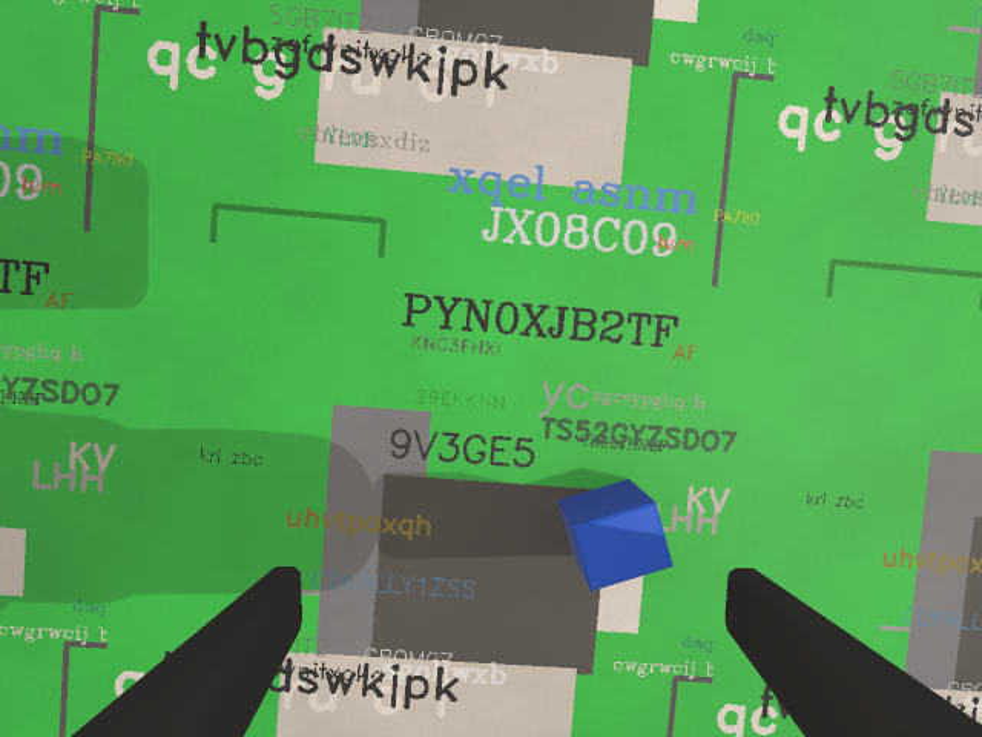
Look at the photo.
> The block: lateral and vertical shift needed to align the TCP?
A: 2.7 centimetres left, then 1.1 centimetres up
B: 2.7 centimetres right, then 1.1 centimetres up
B: 2.7 centimetres right, then 1.1 centimetres up
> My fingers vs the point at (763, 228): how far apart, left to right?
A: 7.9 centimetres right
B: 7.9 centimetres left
A: 7.9 centimetres right
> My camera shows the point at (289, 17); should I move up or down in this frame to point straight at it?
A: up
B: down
A: up
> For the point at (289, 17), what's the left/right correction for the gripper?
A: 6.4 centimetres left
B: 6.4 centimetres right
A: 6.4 centimetres left
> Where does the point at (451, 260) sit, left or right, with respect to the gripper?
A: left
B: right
A: left
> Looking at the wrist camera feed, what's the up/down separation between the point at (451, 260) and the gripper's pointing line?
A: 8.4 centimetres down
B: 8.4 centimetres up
B: 8.4 centimetres up
